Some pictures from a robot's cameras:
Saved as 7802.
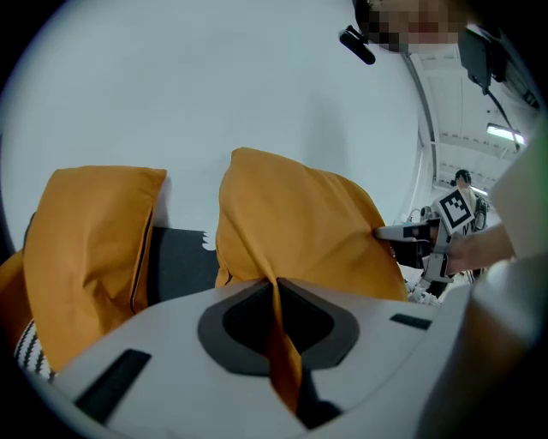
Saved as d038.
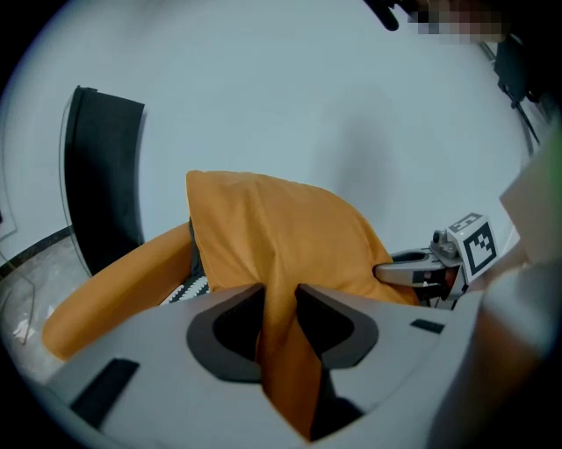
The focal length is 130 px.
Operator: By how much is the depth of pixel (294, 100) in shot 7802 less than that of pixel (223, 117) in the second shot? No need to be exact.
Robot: 96 mm
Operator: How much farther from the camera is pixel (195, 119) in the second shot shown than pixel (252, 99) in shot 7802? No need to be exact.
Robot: 133 mm
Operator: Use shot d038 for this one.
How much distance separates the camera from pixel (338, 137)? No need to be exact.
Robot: Approx. 401 mm
